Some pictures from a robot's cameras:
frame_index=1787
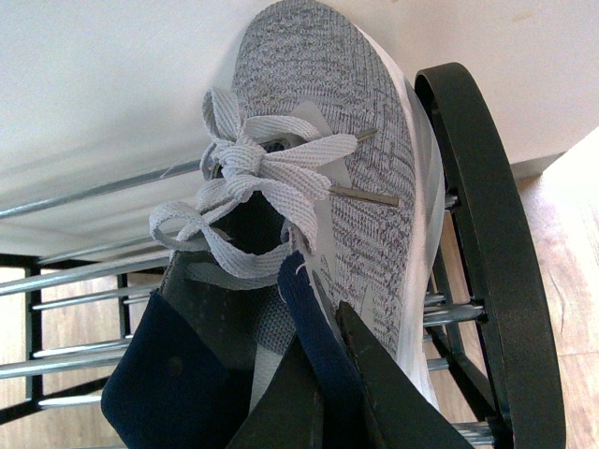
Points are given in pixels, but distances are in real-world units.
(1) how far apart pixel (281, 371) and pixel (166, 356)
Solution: Straight line: 1.8 inches.
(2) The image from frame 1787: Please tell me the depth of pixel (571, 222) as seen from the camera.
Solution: It's about 24.9 inches away.
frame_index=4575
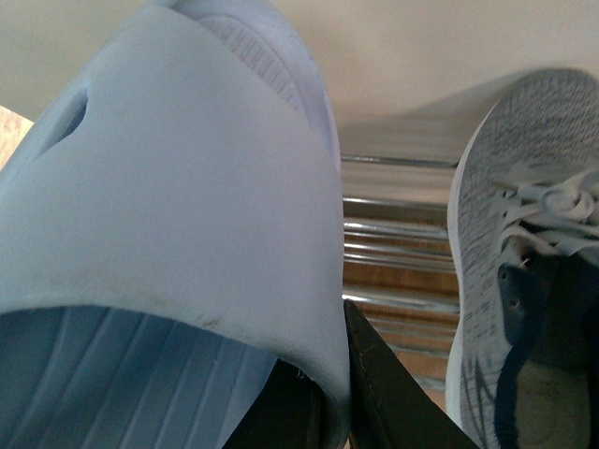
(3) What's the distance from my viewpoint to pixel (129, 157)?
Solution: Around 2.5 inches.
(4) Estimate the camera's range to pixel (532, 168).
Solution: 8.6 inches or so.
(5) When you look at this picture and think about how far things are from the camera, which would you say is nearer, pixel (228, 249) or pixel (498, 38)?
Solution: Pixel (228, 249), by the look of it.
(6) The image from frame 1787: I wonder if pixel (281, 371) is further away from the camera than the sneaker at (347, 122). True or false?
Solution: False
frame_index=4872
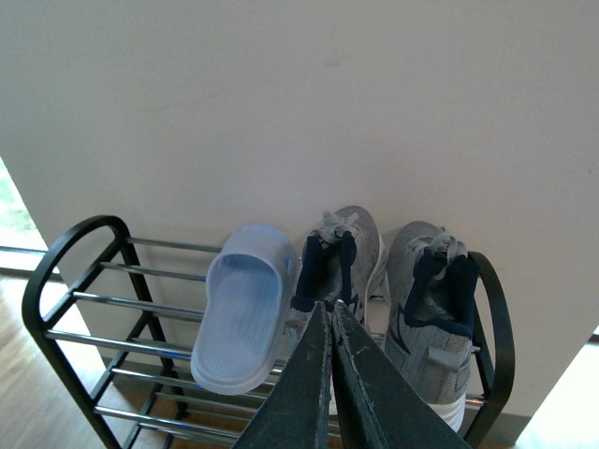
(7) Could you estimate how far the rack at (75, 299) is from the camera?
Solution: That's 18.3 inches.
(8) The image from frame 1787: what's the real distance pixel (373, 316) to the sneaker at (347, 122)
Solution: Roughly 2.8 inches in a straight line.
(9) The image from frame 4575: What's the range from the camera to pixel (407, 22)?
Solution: Somewhere near 8.4 inches.
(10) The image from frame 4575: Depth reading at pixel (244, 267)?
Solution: Pixel (244, 267) sits about 2.5 inches away.
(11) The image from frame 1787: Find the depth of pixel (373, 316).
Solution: It's roughly 4.5 inches from the lens.
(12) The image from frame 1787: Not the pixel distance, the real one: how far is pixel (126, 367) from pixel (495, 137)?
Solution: It comes to 5.8 inches.
